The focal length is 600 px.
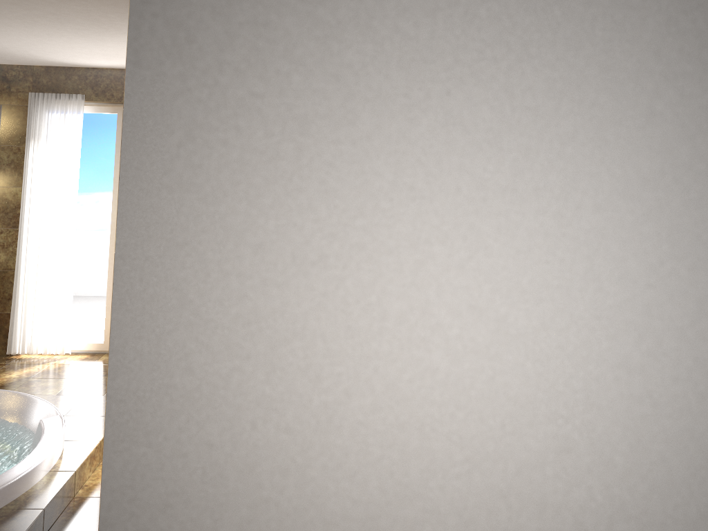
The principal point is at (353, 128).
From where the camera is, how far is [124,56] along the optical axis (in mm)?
4701

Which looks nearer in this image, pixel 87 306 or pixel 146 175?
pixel 146 175

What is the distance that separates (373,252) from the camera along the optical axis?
1.51m

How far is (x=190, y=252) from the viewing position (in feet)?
4.89

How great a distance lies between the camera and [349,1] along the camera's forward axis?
5.11 feet

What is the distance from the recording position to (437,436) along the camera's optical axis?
4.88ft

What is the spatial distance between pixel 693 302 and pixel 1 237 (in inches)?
210

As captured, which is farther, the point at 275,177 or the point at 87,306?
the point at 87,306

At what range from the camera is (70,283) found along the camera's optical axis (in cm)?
515

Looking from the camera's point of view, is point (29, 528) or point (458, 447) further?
point (29, 528)

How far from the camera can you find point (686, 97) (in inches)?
62.4

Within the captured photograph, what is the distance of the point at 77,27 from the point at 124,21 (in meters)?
0.42

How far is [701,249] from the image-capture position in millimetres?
1556

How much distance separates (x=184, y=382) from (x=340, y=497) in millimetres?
475

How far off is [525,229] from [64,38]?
363cm

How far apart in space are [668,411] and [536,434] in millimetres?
345

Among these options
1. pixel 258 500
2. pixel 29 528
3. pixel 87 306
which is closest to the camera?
pixel 258 500

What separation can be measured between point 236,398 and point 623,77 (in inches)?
50.6

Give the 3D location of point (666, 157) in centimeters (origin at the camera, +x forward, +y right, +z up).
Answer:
(157, 82, -8)

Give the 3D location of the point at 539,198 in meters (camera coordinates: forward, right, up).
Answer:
(1.54, 0.48, -0.18)

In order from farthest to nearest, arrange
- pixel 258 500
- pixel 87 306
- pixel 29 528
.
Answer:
1. pixel 87 306
2. pixel 29 528
3. pixel 258 500

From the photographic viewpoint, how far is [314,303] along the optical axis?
1.50 m

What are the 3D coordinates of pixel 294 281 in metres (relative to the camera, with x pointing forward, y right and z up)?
(1.50, -0.15, -0.39)
